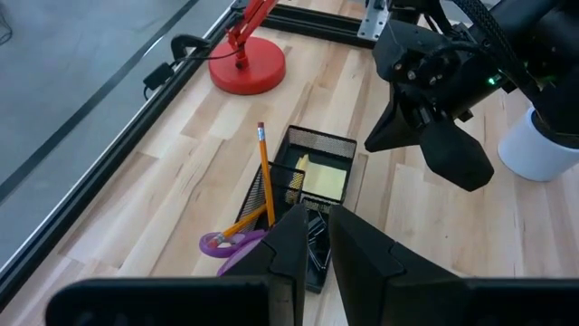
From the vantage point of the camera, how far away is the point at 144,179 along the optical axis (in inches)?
17.20

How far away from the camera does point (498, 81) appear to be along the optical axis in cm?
23.6

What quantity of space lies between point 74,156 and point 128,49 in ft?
3.294

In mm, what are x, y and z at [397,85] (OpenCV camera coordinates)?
(107, -81, 295)

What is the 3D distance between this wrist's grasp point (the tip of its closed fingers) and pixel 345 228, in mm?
27

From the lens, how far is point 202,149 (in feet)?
1.538

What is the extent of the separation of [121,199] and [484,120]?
601 mm

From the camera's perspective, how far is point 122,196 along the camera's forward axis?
1.377ft

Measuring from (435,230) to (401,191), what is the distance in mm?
70

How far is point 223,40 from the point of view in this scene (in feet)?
2.058

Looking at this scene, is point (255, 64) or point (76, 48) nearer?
point (255, 64)

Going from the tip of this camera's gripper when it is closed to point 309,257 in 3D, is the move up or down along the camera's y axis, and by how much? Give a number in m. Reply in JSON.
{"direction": "down", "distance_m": 0.093}

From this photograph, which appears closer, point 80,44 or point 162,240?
point 162,240

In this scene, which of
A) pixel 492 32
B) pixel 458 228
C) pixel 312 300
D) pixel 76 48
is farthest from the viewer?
pixel 76 48

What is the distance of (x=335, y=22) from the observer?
0.649 metres

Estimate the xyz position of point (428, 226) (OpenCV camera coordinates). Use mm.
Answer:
(187, 83, 400)

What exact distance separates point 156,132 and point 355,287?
487 mm

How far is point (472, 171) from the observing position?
0.750 ft

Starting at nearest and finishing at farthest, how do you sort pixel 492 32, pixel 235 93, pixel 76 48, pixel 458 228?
1. pixel 492 32
2. pixel 458 228
3. pixel 235 93
4. pixel 76 48

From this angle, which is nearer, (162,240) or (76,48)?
(162,240)

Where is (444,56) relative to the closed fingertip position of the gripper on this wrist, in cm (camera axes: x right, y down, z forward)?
(10.8, -10.4, 11.6)

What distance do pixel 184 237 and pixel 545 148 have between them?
50.5cm

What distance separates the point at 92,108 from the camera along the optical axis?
1.944 metres

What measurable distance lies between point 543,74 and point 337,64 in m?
0.414

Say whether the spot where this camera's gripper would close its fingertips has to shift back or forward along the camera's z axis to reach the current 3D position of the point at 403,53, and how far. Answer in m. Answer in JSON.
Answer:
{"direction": "forward", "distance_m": 0.110}

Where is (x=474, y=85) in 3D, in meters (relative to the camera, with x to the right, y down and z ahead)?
(0.152, -0.067, 0.241)

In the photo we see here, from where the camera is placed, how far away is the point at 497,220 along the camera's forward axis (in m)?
0.406
